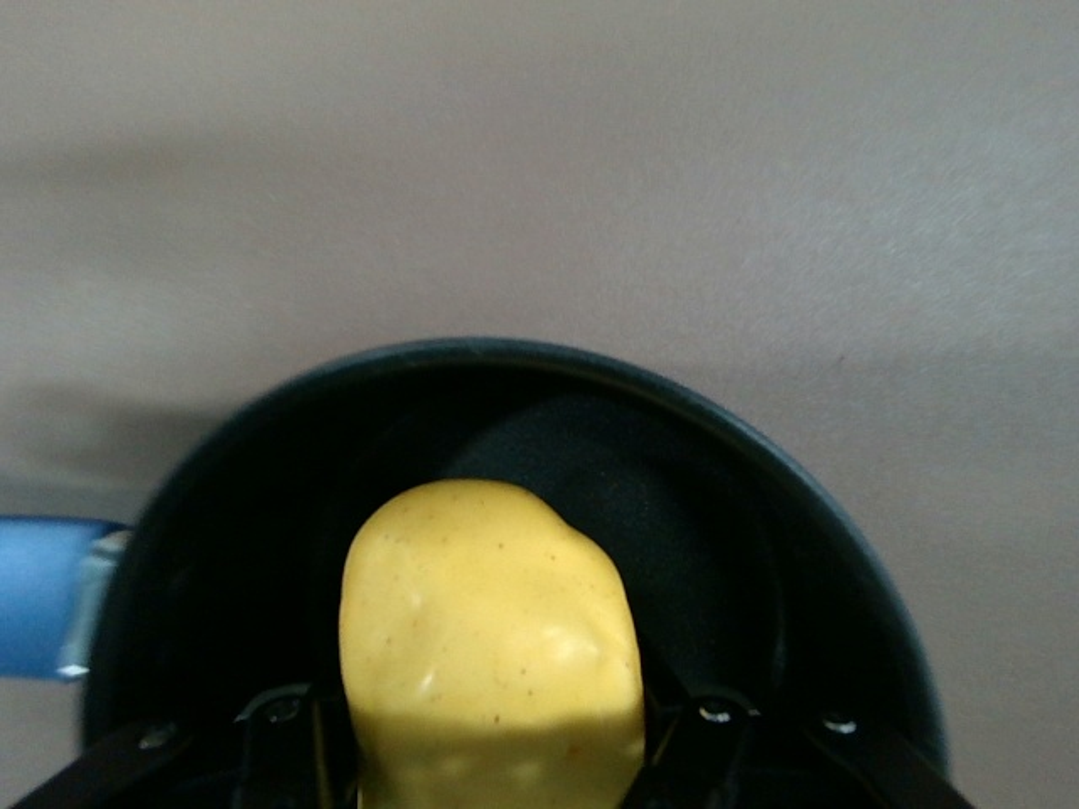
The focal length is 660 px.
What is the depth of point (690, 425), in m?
0.168
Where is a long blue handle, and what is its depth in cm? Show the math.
Pixel: (58, 563)
Edge pixels: (61, 519), (61, 678)
Apparent size = 678 - 519 = 159 px
Physical size ≈ 3.8 cm
Distance from the camera = focal length · physical size / apparent size = 660 · 3.8 / 159 = 15.8 cm
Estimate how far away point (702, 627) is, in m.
0.202
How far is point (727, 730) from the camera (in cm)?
10.7
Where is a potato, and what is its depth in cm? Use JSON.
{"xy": [493, 658], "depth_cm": 11.1}
